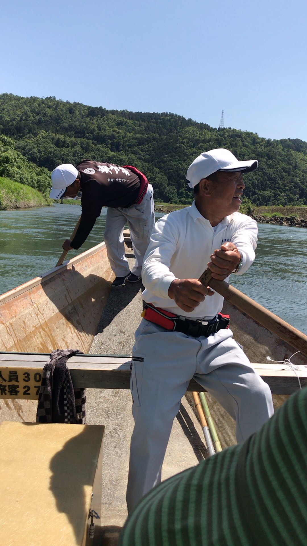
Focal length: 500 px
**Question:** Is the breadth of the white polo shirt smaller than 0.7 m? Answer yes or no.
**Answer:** Yes

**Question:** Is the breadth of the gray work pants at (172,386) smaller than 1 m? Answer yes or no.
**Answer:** Yes

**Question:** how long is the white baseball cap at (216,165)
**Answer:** 0.26 m

